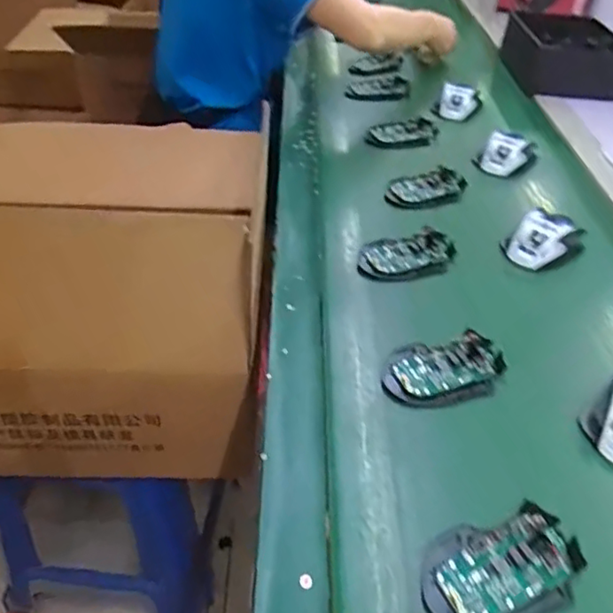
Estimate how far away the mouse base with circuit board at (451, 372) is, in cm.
56.7
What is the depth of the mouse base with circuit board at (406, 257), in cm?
70.4
